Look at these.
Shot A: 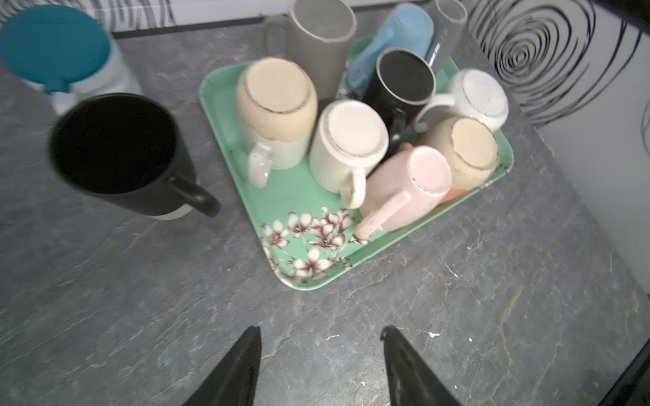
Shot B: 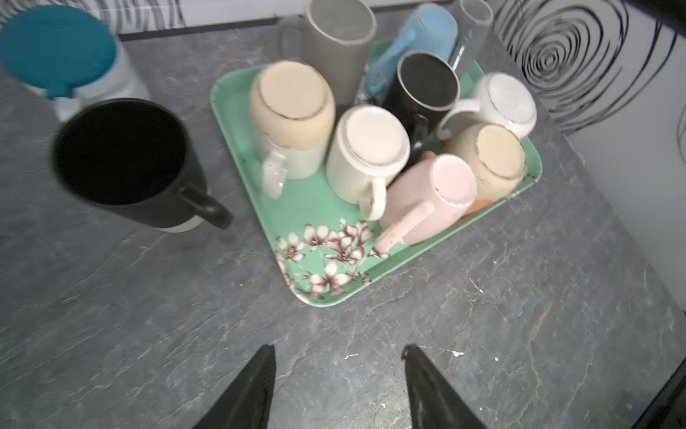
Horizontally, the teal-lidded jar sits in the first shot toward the left.
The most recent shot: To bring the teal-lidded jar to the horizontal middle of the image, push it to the right.
